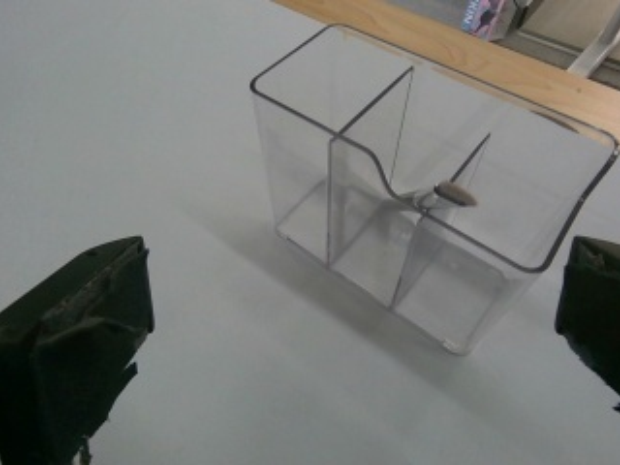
<question>Checking: how far is the spot at pixel x=535, y=425 from my camera right now?
A) 0.10 m B) 0.19 m</question>
<answer>B) 0.19 m</answer>
<question>Find the distance between the spot at pixel x=359, y=86 and the spot at pixel x=531, y=196.
A) 0.21 m B) 0.46 m C) 0.10 m D) 0.04 m</question>
<answer>C) 0.10 m</answer>
<question>Which sits in front relative to the camera, the spot at pixel x=235, y=260 or the spot at pixel x=105, y=293?
A) the spot at pixel x=105, y=293 B) the spot at pixel x=235, y=260</question>
<answer>A) the spot at pixel x=105, y=293</answer>
<question>Kindly provide the distance between the spot at pixel x=535, y=425 and the spot at pixel x=198, y=212.
A) 0.76 m B) 0.21 m C) 0.11 m D) 0.40 m</question>
<answer>B) 0.21 m</answer>
<question>Compute the norm of the vector from the spot at pixel x=105, y=293 to the spot at pixel x=235, y=260.
A) 0.11 m B) 0.17 m</question>
<answer>B) 0.17 m</answer>
<question>depth of the spot at pixel x=531, y=196
A) 0.29 m B) 0.19 m C) 0.08 m D) 0.12 m</question>
<answer>B) 0.19 m</answer>
<question>The spot at pixel x=198, y=212 or the spot at pixel x=394, y=338, farther from camera?
A) the spot at pixel x=198, y=212 B) the spot at pixel x=394, y=338</question>
<answer>A) the spot at pixel x=198, y=212</answer>
